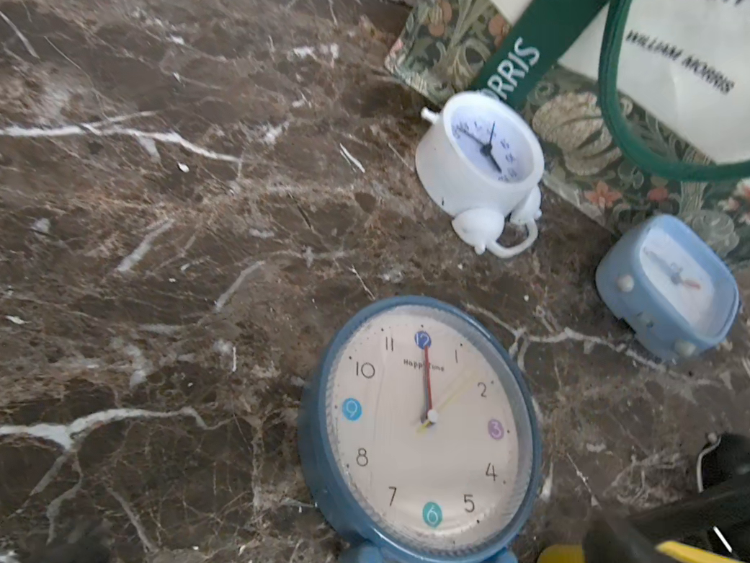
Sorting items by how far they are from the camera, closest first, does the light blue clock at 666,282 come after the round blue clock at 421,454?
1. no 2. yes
2. yes
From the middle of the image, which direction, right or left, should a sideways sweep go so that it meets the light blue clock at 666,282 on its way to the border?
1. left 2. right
2. right
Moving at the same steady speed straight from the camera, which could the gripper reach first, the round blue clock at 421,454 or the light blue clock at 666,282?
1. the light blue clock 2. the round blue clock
2. the round blue clock
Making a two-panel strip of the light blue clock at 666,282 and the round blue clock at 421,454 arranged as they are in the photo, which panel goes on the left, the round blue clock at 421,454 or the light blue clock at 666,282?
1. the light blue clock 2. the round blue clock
2. the round blue clock
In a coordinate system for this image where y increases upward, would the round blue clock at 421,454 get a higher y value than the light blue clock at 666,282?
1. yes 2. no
2. no
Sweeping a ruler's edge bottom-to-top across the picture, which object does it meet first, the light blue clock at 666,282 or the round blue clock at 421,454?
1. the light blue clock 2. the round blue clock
2. the round blue clock
